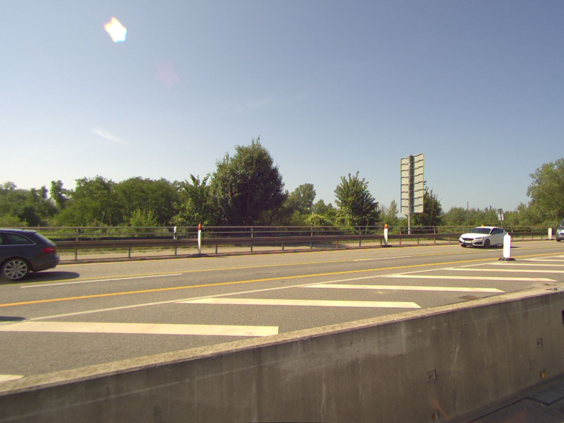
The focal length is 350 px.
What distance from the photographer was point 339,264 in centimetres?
1346

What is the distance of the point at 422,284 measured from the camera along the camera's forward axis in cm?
961

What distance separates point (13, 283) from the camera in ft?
29.5

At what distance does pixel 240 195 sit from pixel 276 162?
137 inches

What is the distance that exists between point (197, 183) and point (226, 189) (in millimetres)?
1955

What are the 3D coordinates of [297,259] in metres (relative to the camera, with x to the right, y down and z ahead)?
(0.66, 1.98, 14.74)

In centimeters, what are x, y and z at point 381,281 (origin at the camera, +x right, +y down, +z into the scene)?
(292, 197, 1012)

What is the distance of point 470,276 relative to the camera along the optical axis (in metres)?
11.2

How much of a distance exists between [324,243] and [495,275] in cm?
1204

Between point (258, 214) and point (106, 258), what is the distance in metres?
12.5

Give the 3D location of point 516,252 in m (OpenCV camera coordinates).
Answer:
(13.26, 2.24, 19.41)

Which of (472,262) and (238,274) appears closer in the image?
(238,274)

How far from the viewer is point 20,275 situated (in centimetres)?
1000

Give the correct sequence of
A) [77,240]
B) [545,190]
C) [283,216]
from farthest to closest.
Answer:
[545,190] → [283,216] → [77,240]

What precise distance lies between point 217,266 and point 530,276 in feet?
35.1

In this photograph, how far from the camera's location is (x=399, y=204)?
33.5 meters

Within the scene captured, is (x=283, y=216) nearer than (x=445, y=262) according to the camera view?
No

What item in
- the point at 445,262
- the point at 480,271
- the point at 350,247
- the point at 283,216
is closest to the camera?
the point at 480,271

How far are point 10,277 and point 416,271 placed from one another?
12477 mm

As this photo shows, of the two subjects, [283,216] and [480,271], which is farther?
[283,216]

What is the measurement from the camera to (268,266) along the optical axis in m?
12.7

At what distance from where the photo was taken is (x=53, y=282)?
9.25 meters

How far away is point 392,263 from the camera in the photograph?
14135 millimetres
